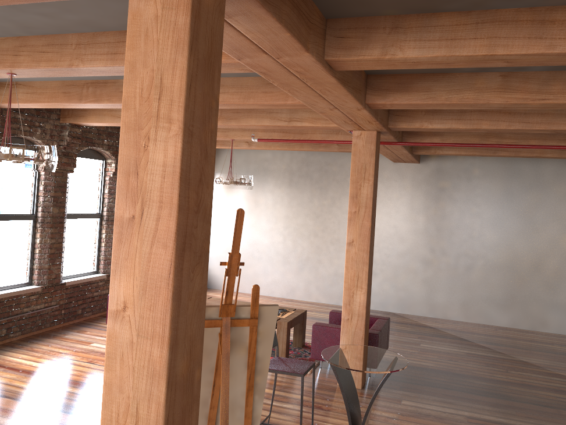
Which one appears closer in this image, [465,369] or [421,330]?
[465,369]

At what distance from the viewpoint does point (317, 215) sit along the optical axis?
36.8 ft

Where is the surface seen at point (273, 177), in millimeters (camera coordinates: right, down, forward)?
(-222, -792, 11549)

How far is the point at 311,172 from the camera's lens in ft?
36.9

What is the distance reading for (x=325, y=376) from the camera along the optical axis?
6.57m

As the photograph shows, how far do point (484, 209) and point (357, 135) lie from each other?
16.5 ft

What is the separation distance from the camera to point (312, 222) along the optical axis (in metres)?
11.3

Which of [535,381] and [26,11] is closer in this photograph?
[26,11]

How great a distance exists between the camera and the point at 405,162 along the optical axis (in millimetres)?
10392

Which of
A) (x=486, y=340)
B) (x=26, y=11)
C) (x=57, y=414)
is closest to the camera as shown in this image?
(x=26, y=11)

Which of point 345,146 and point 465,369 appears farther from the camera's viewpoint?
point 345,146

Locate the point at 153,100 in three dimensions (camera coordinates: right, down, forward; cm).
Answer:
(-51, -44, 202)

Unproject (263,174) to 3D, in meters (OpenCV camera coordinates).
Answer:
(-0.45, -0.85, 11.63)

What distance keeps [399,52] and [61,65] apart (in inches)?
103

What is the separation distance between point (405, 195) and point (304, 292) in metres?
3.02

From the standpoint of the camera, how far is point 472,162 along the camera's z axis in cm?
1014

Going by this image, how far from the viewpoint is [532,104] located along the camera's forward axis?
4270 millimetres

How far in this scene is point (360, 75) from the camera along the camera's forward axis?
442 cm

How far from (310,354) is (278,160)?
5200 mm

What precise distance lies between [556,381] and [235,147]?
255 inches

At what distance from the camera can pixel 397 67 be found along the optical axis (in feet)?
11.1

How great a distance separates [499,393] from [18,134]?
707 centimetres

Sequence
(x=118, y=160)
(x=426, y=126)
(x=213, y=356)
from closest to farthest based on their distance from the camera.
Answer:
(x=118, y=160)
(x=213, y=356)
(x=426, y=126)
